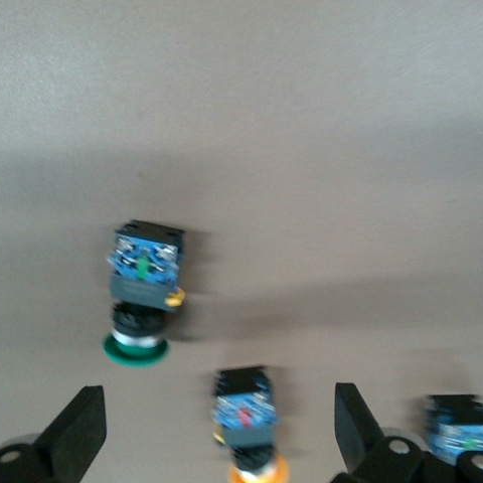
hey, quick one: which side does the green-capped button near [144, 292] need to scoot toward to be centred horizontally in the picture?
A: right
B: left
A
Straight-line distance from the fingertips of the gripper to the yellow-capped button near [246, 417]: at most 5 cm?
A: Yes
B: No
B
Compared with the yellow-capped button near [246, 417], is the green-capped button near [144, 292] down or up in the picture?
A: up
B: down
A
